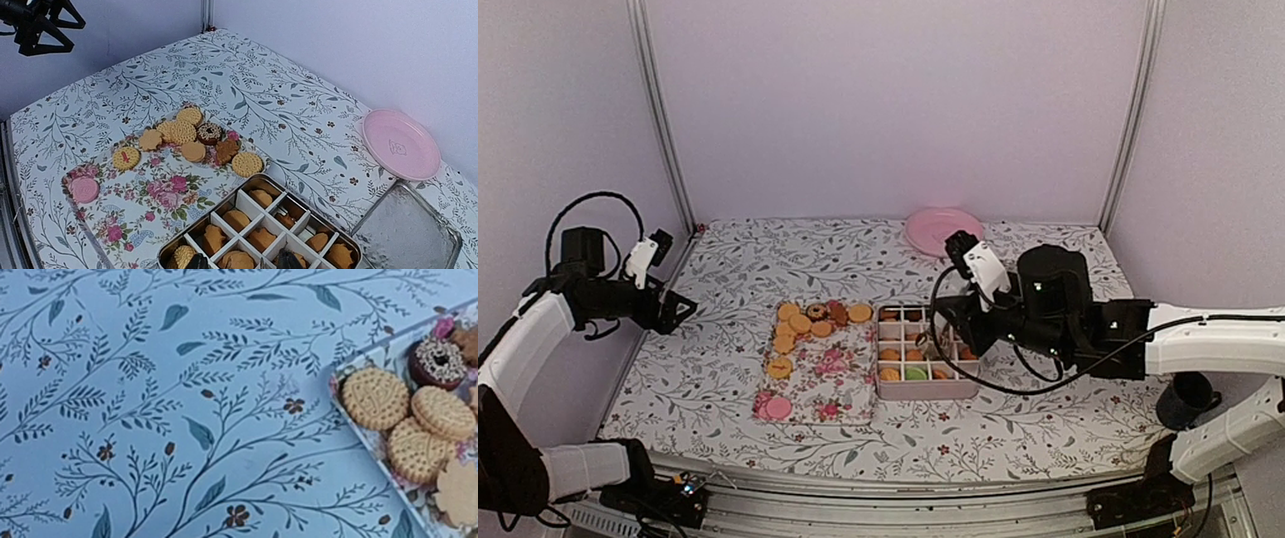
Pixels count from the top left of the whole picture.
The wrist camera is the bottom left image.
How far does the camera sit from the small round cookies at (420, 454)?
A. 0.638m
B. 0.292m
B
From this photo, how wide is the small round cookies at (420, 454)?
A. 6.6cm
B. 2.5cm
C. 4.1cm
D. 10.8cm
C
